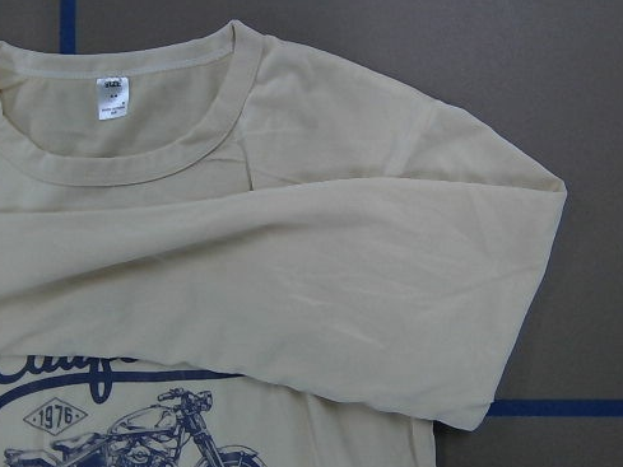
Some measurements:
The camera is separated from pixel (552, 307) by 34.9 cm.
Seen from the camera, pixel (275, 457) lies at a depth of 35.2 cm.
The distance from the camera to pixel (269, 284) is 35.4 cm.
Pixel (525, 66) lies at roughly 35.1 cm from the camera.
Measured in 3D, the distance from pixel (464, 321) to pixel (322, 251) is 9.1 cm.
